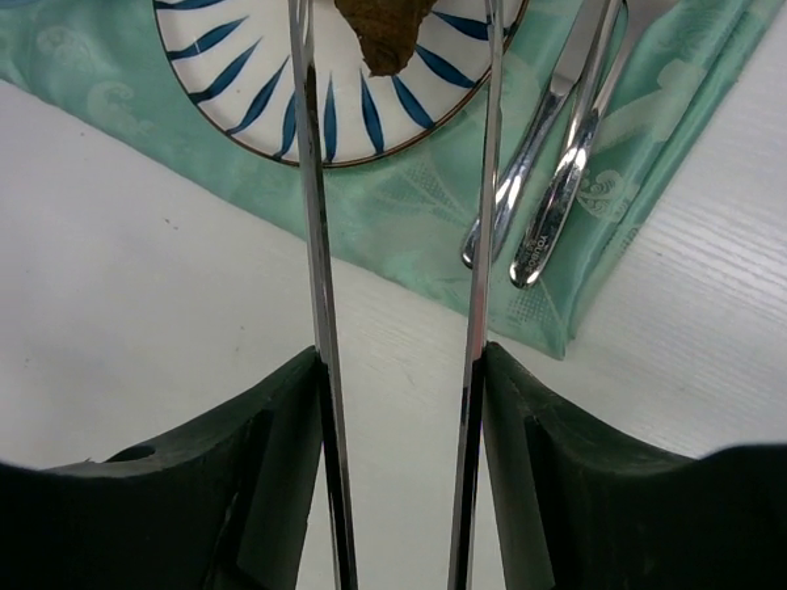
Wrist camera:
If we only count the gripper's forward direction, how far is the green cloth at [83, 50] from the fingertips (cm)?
Close to 21.5 centimetres.
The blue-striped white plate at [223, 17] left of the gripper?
Yes.
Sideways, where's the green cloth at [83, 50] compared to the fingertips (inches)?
7.5 inches left or so.
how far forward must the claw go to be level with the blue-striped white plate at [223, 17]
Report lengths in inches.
Approx. 7.9 inches.
